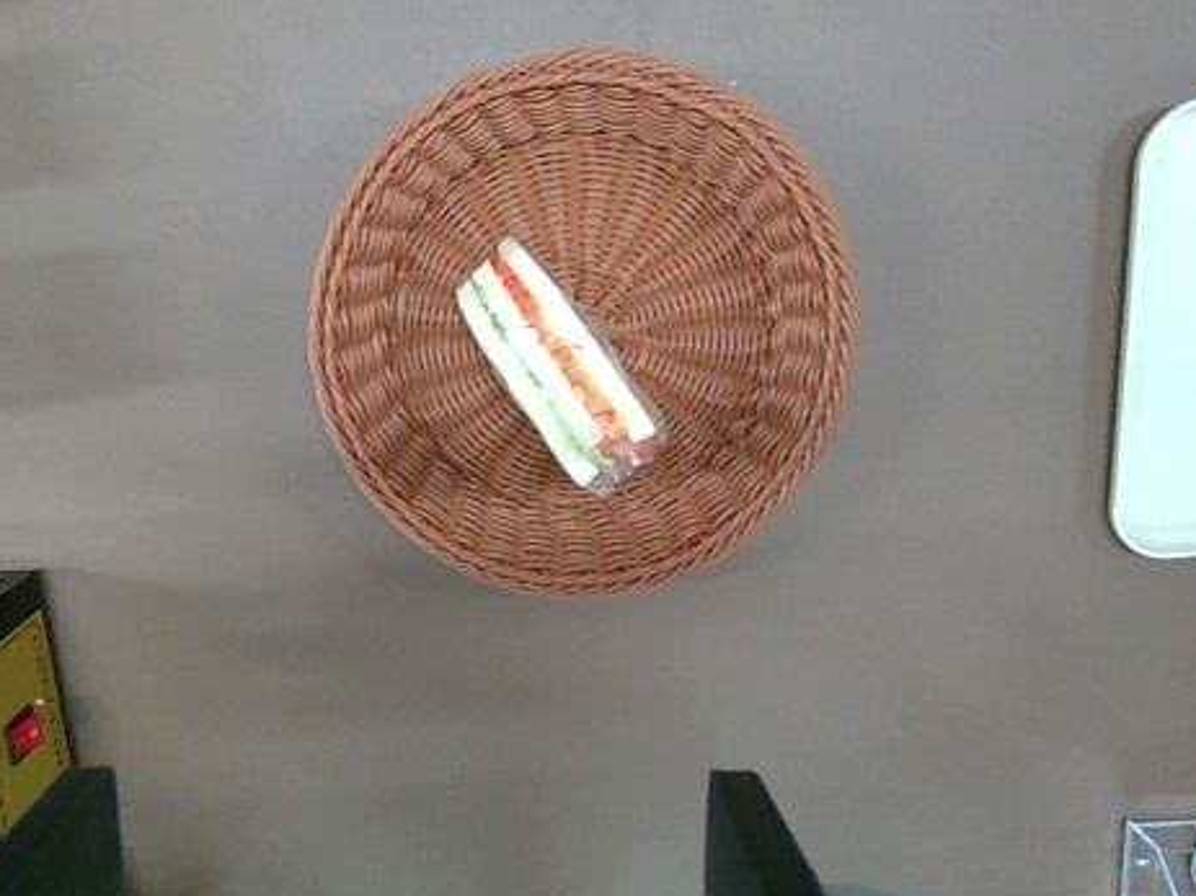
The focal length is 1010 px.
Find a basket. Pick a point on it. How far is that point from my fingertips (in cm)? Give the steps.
Where the fingertips would meet: pixel (420, 786), depth: about 16.3 cm
Basket: pixel (662, 200), depth: about 56.6 cm
Ahead = object depth - fingertip depth = 56.6 - 16.3 = 40.3 cm
Right of the fingertips: about 10.7 cm
Down from the fingertips: about -20.3 cm
Total distance = sqrt(ahead^2 + right^2 + down^2) = sqrt(40.3^2 + 10.7^2 + (-20.3)^2) = 46.4 cm
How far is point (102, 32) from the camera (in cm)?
56.7
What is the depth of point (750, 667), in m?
0.65
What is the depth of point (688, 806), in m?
0.67
